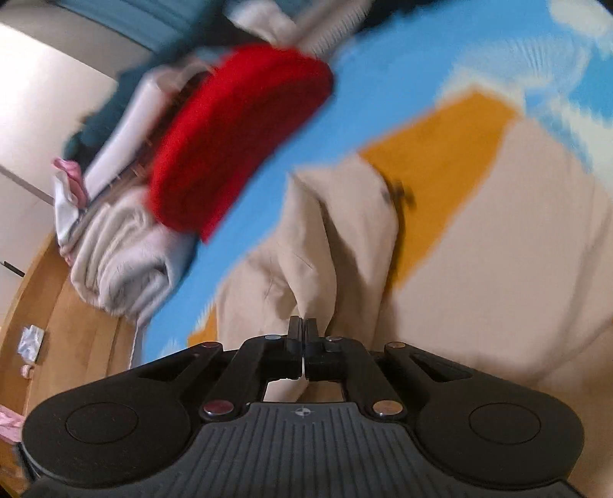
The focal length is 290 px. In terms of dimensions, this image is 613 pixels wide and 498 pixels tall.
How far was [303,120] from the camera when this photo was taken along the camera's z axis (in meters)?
0.59

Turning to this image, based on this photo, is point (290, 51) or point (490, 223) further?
point (290, 51)

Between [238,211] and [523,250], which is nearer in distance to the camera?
[523,250]

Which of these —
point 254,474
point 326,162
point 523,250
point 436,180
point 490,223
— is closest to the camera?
point 254,474

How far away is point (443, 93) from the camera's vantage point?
0.31 metres

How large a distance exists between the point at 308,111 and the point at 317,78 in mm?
79

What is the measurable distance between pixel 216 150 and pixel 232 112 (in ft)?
0.32

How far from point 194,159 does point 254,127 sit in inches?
6.13

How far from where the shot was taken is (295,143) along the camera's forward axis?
1.995ft

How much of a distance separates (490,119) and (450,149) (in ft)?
0.20

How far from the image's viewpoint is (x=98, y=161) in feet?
2.32

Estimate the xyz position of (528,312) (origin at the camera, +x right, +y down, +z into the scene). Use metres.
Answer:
(0.152, 0.037, 0.148)

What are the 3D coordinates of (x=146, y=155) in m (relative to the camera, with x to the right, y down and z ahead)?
(-0.443, -0.287, 0.684)

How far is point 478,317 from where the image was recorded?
0.18m

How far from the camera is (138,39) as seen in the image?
1.13 metres

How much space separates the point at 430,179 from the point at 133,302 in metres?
1.04

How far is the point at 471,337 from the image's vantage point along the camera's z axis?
0.18 m

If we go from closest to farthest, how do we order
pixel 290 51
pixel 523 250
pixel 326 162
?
pixel 523 250 < pixel 326 162 < pixel 290 51

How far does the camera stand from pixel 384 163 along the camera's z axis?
33.3 cm

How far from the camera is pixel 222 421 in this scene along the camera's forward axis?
0.05 meters

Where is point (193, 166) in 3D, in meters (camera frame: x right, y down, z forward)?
(-0.256, -0.209, 0.607)

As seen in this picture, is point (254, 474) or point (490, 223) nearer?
point (254, 474)

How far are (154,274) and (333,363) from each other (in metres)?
0.87
